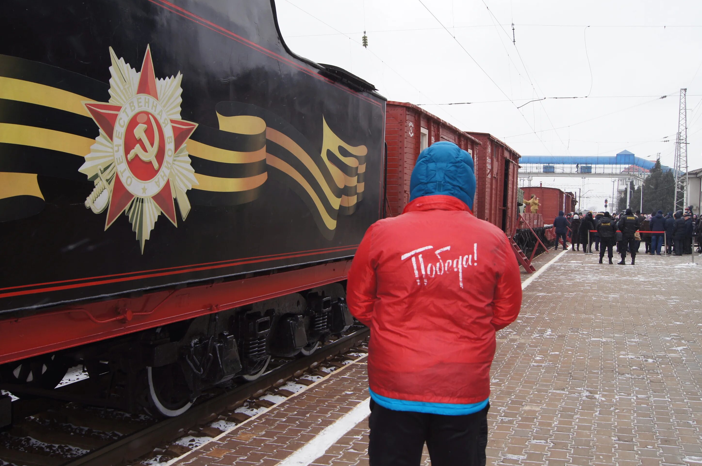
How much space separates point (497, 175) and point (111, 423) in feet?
43.1

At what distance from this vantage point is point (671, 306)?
33.5ft

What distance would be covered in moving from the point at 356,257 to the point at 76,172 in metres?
1.59

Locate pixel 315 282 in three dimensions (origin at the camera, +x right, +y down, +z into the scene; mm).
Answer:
(-361, 501, 5837)

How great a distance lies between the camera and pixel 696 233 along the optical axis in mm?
24815

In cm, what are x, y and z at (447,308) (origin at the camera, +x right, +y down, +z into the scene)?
(35, 28, 208)

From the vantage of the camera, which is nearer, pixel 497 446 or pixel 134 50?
pixel 134 50

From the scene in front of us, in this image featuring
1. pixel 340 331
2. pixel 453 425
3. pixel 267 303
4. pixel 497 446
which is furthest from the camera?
pixel 340 331

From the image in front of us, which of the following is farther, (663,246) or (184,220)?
(663,246)

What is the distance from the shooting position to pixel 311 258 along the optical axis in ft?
18.1

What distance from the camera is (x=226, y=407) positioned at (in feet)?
16.2

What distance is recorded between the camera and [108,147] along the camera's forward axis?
122 inches

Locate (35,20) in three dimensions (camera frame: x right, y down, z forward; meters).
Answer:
(-1.48, -0.99, 2.67)

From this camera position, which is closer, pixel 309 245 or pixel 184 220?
pixel 184 220

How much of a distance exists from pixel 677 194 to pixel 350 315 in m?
63.4

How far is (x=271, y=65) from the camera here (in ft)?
15.3

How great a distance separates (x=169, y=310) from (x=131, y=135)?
47.1 inches

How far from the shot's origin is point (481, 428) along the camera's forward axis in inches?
84.6

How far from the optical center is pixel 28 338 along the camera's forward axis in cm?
280

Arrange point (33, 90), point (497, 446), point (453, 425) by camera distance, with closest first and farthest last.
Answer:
point (453, 425), point (33, 90), point (497, 446)

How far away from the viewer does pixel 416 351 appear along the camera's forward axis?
2078 millimetres

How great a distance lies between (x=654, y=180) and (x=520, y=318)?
260ft

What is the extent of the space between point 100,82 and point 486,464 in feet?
11.0
